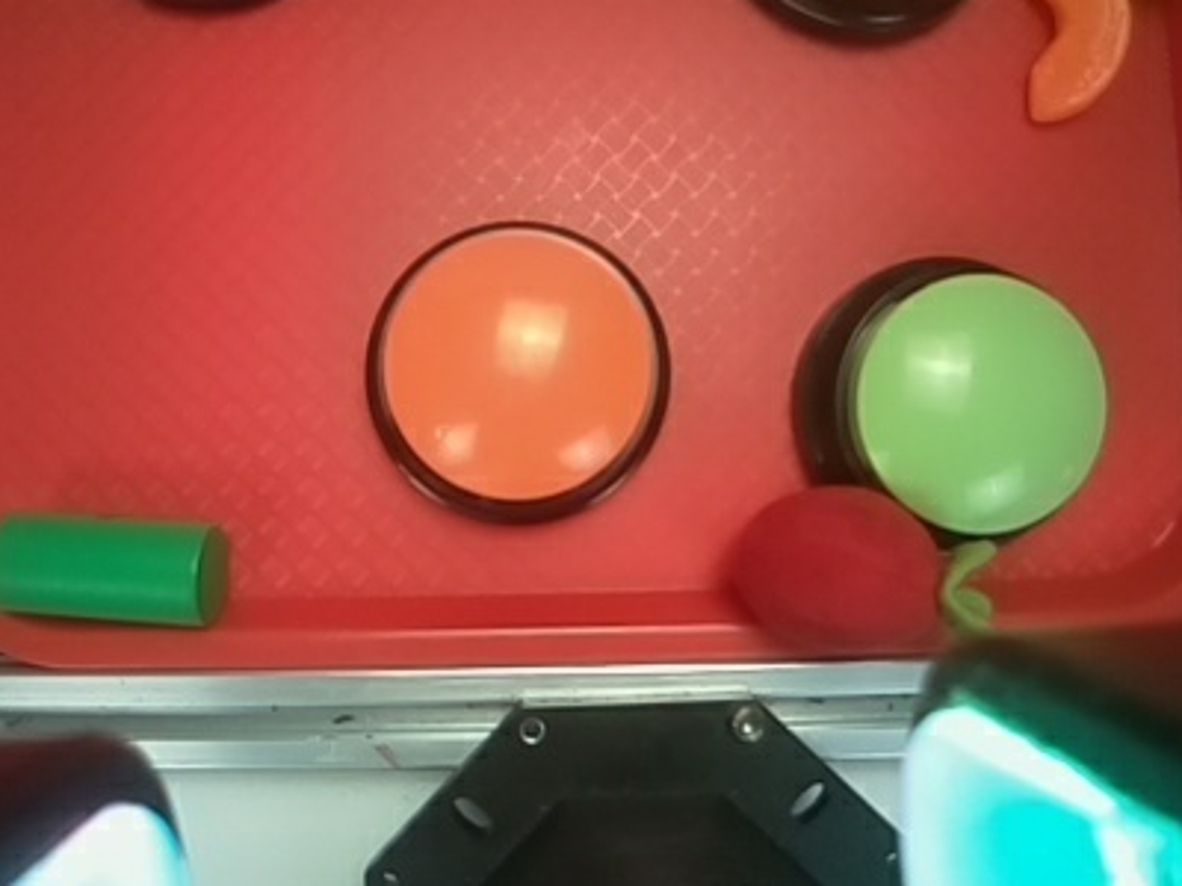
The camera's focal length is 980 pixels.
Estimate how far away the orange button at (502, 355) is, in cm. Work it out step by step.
True span ~ 7.7 cm
Edge pixels: (414, 268), (619, 472)
Span in the image = sqrt((619 - 414)**2 + (472 - 268)**2) = 289 px
Depth = focal length * true span / span in the image = 980 * 7.7 / 289 = 26.1 cm
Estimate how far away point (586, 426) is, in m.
0.258
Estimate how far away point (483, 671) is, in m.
0.277
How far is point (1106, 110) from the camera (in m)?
0.293
